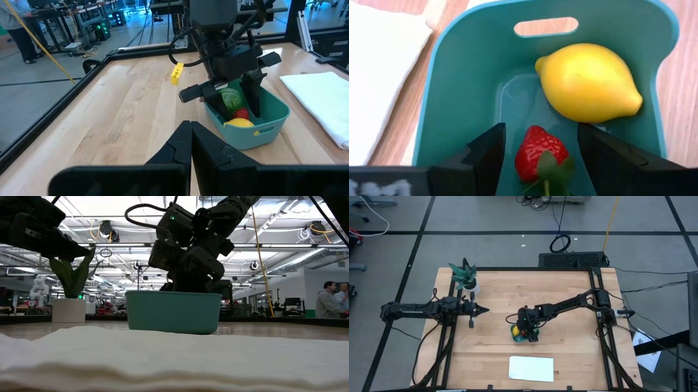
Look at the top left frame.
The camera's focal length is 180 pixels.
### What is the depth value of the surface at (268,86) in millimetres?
432

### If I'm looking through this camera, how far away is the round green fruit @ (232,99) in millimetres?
321

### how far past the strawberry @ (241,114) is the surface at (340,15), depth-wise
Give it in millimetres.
3040

